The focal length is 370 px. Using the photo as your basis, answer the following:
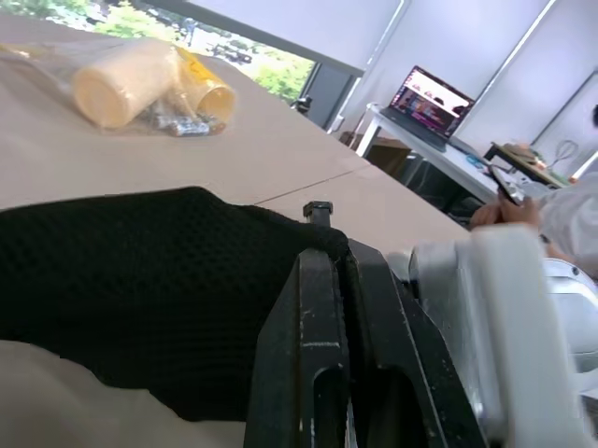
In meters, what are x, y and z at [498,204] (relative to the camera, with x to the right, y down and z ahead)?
(0.501, -0.051, 0.920)

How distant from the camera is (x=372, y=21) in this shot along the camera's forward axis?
121.0cm

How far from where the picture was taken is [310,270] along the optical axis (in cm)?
7.5

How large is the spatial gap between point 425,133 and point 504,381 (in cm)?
139.2

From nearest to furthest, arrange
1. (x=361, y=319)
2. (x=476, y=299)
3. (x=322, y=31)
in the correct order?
1. (x=361, y=319)
2. (x=476, y=299)
3. (x=322, y=31)

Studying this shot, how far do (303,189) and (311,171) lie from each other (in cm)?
6.3

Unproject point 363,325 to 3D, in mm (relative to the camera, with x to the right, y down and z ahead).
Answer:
(11, 17, 63)

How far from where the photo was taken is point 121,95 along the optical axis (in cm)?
29.4

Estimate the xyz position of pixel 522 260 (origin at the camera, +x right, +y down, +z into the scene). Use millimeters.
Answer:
(52, 8, 85)

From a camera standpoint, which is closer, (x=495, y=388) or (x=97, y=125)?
(x=495, y=388)

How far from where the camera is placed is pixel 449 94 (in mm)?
1335

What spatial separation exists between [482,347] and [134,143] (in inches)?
12.77

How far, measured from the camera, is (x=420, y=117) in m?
1.384

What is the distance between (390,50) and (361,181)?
1041mm

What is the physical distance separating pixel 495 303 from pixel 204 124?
364 millimetres

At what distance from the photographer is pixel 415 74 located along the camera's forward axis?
1344 mm

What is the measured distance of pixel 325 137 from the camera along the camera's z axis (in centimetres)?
61.4

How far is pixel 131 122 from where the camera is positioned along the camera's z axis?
1.116 ft

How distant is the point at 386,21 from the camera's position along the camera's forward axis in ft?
4.169

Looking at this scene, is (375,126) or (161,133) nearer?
(161,133)

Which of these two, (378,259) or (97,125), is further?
(97,125)

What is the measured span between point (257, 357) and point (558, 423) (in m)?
0.056

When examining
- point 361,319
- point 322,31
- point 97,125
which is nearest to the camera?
point 361,319
